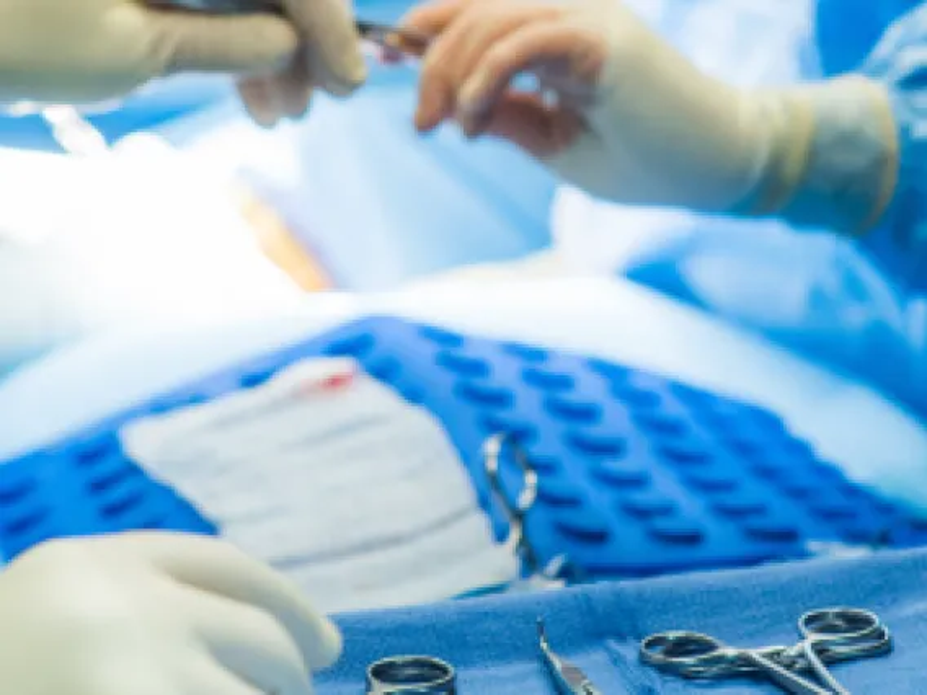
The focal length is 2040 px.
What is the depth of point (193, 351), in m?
0.968
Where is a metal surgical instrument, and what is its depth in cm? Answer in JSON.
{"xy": [521, 511], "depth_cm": 88.6}
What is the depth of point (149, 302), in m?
0.986
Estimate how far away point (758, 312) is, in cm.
105.6
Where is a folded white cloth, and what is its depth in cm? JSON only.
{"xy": [332, 486], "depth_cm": 90.2}
